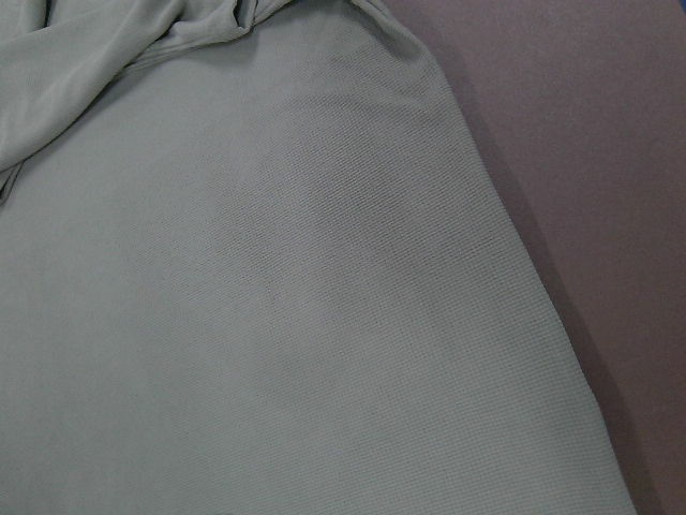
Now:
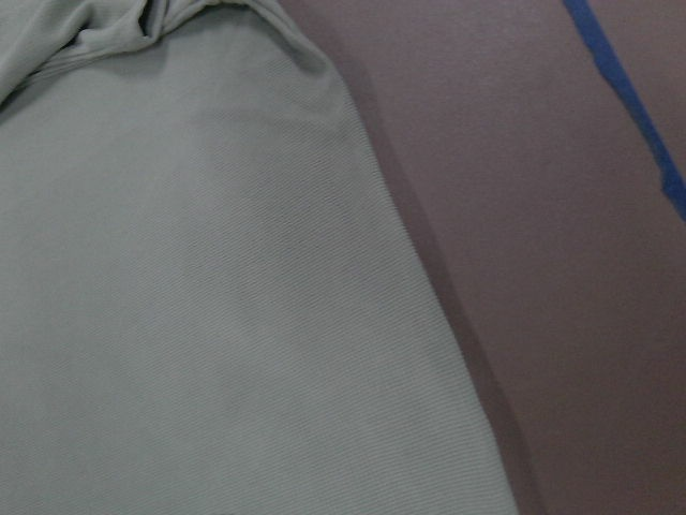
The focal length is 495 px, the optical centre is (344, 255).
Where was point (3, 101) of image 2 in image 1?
[99, 92]
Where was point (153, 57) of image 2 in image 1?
[245, 47]
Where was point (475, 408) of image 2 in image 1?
[578, 382]
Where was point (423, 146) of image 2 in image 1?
[521, 127]
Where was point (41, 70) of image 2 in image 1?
[135, 62]
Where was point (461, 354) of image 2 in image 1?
[563, 330]
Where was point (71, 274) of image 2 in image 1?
[168, 254]
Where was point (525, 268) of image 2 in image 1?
[630, 246]
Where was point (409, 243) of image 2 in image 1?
[509, 222]
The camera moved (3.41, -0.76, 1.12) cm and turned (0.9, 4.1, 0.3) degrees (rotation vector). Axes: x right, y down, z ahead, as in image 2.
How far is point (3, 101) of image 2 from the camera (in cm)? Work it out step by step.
Match in image 1: (99, 92)
Lens distortion: small
With the camera's turn undone = (99, 92) rotated by (-0.9, -4.1, -0.3) degrees = (54, 96)
Shift in x = 54 - 3 = 51 px
Pixels from centre = 54 - 344 = -290 px
Depth = (focal length * move right - pixels from centre * move ahead) / shift = (495 * 3.41 - (-290) * 1.12) / 51 = (1687.95 - (-324.8)) / 51 = 2012.75 / 51 = 39.5 cm
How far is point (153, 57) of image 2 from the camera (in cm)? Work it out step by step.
Match in image 1: (245, 47)
Lens distortion: small
With the camera's turn undone = (245, 47) rotated by (-0.9, -4.1, -0.3) degrees = (207, 53)
Shift in x = 207 - 153 = 54 px
Pixels from centre = 207 - 344 = -137 px
Depth = (focal length * move right - pixels from centre * move ahead) / shift = (495 * 3.41 - (-137) * 1.12) / 54 = (1687.95 - (-153.44)) / 54 = 1841.39 / 54 = 34.1 cm
